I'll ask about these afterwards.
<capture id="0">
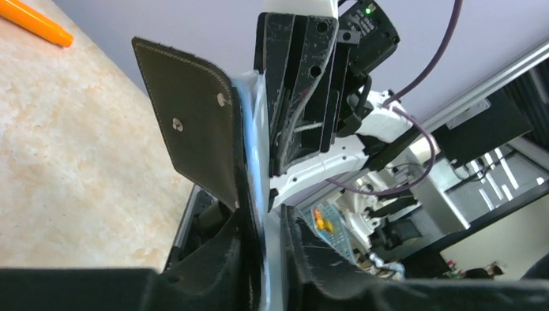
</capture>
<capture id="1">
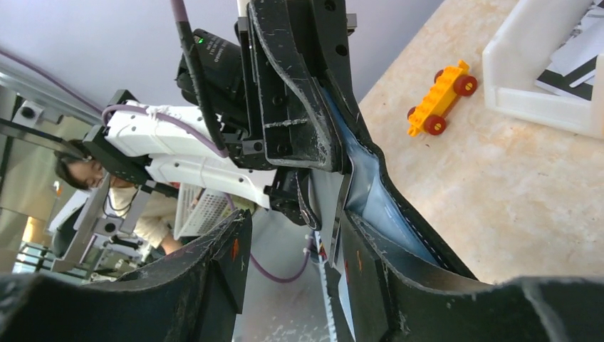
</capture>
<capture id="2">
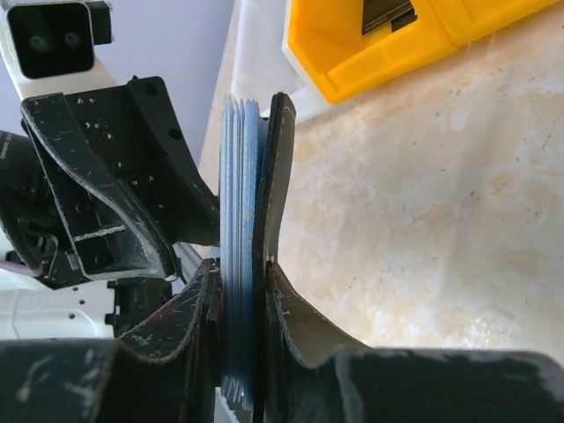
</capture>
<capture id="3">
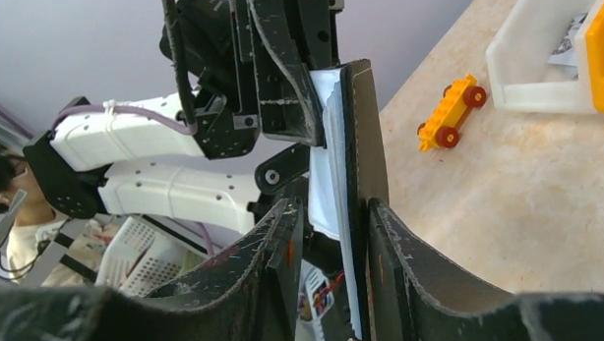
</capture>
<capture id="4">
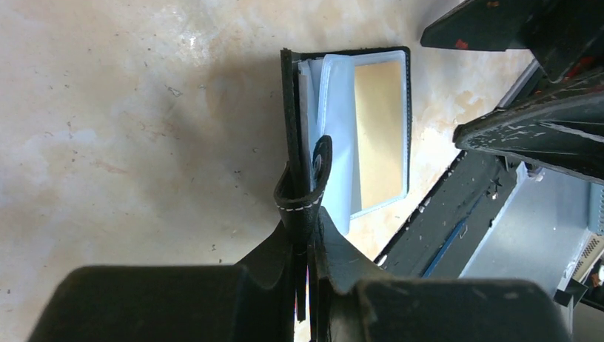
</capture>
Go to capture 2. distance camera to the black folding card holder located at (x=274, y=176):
4.5 in
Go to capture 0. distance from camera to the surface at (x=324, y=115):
10.4 in
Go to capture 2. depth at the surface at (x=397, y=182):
12.1 in
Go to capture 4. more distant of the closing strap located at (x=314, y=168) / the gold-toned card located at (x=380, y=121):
the gold-toned card
